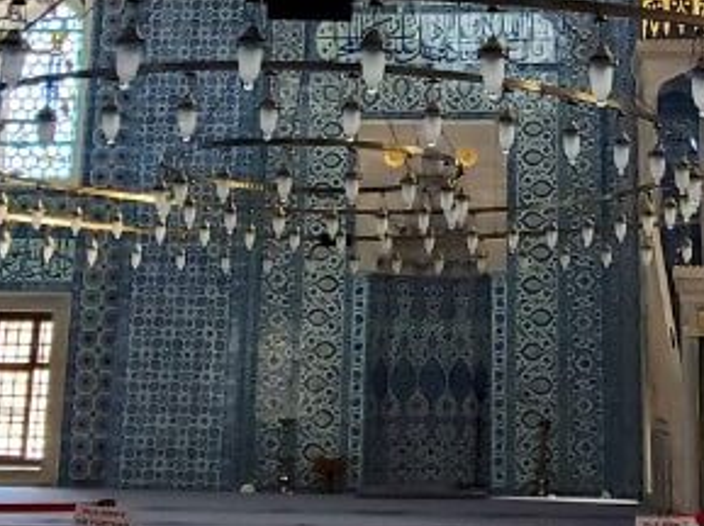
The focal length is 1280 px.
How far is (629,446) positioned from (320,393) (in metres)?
2.69

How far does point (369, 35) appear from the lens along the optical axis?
4796 millimetres

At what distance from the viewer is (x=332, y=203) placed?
11.5 m

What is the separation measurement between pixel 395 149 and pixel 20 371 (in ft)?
18.0

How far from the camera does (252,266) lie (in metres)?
11.4

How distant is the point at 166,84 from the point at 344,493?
3963 millimetres

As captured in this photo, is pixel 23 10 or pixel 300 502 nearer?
pixel 300 502

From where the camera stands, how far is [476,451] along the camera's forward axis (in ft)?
37.8

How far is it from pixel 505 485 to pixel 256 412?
223 centimetres

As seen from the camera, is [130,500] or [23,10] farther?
[23,10]

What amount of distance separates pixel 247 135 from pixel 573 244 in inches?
119

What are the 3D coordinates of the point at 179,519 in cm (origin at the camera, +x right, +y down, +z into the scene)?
(-114, 169, 876)

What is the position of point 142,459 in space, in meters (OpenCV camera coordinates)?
(-1.79, 1.67, 11.30)

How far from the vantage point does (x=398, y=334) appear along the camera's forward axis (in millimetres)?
11640

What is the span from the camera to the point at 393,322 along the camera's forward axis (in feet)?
38.2

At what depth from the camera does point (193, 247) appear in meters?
11.4

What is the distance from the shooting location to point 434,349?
11624 millimetres

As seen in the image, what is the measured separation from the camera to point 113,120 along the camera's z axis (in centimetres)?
641

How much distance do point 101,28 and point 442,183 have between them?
426cm

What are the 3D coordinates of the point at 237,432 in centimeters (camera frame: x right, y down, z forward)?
(-98, 144, 1123)
